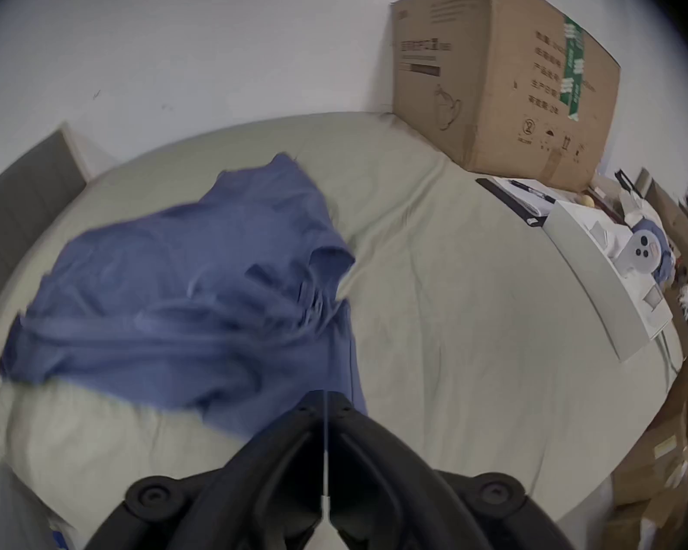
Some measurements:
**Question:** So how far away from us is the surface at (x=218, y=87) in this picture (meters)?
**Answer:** Around 0.695 m.

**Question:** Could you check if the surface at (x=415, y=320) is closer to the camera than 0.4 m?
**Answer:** yep

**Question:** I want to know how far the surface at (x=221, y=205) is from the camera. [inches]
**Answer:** That's 13.1 in.

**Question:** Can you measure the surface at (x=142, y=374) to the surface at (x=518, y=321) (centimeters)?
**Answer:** I get 39.8 cm.

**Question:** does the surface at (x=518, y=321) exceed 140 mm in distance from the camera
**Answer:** yep

